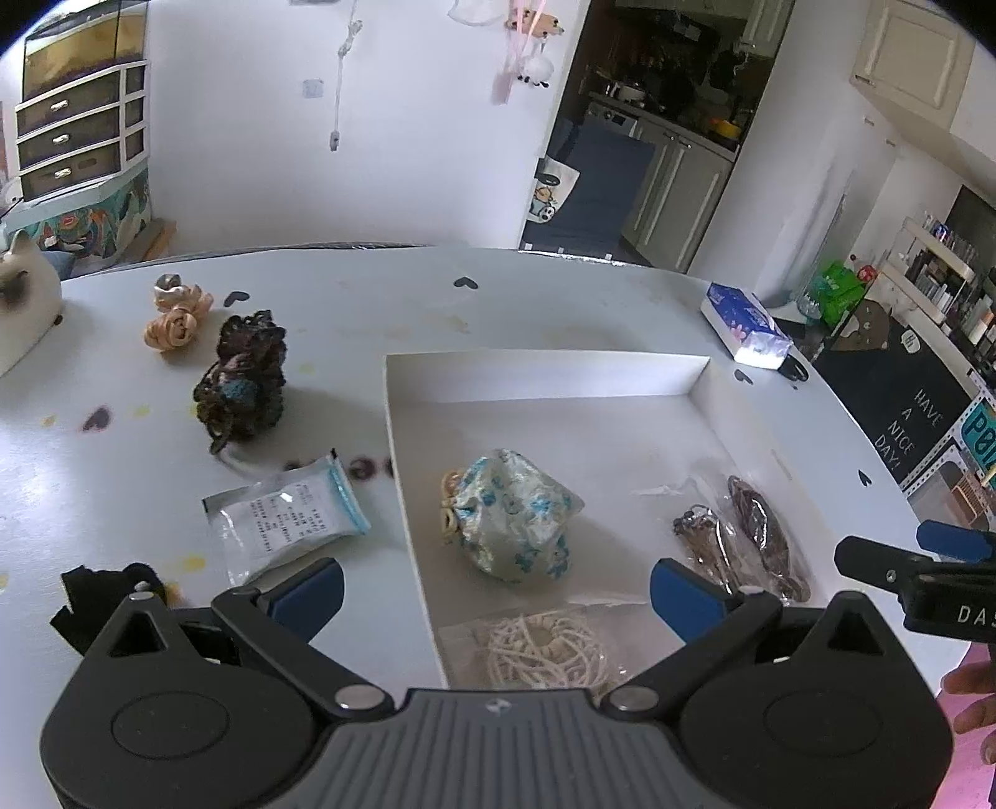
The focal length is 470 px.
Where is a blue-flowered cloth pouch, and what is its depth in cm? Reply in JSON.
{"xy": [510, 509], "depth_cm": 25.3}
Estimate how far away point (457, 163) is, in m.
1.138
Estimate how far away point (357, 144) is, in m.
1.010
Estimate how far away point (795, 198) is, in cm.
136.0
